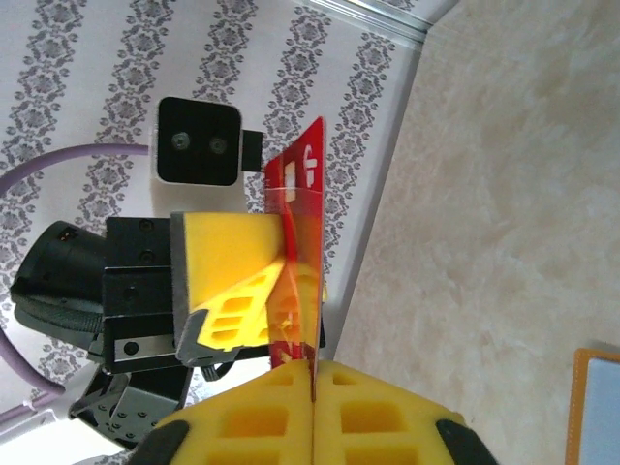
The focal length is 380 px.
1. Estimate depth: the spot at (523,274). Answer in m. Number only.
0.309
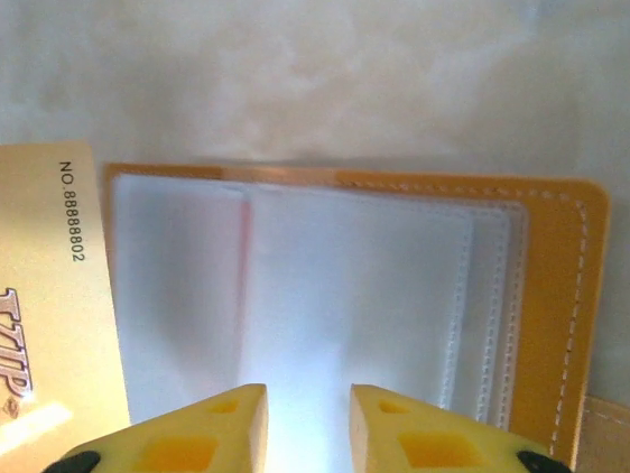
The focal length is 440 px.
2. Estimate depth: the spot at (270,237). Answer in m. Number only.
0.117
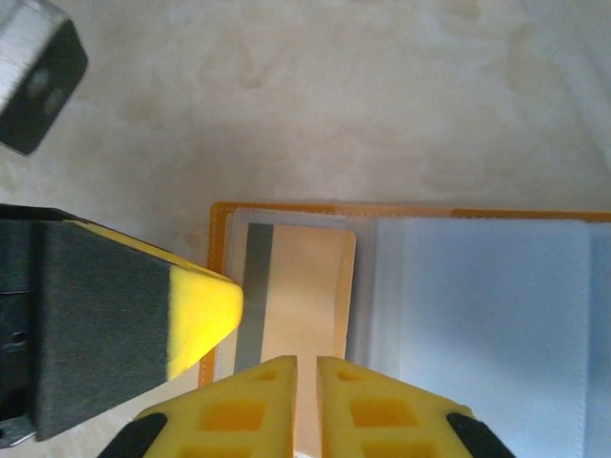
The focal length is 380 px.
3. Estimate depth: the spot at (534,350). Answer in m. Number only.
0.113
